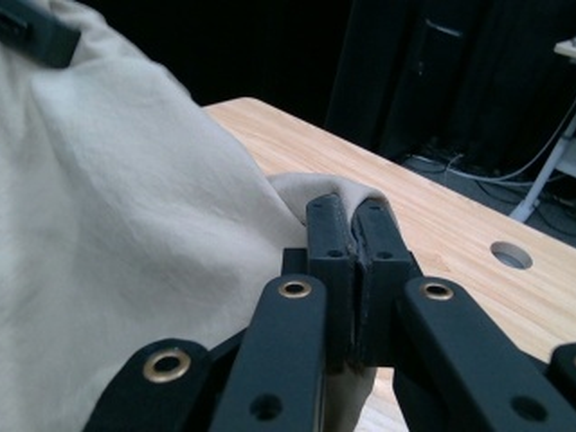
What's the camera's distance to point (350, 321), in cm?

Approximately 7.8 centimetres.

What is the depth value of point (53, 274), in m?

Roughly 0.120 metres.

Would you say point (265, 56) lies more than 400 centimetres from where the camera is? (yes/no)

no

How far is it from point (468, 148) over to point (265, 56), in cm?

Roughly 121.7 centimetres.

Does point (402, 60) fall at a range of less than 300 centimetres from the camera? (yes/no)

yes

